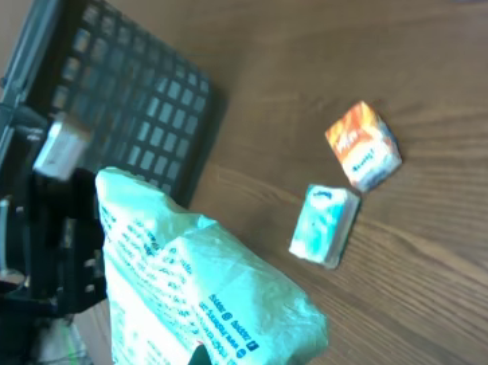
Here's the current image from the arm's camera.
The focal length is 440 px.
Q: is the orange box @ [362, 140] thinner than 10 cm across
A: Yep
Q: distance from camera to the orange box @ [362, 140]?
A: It's 410 mm away.
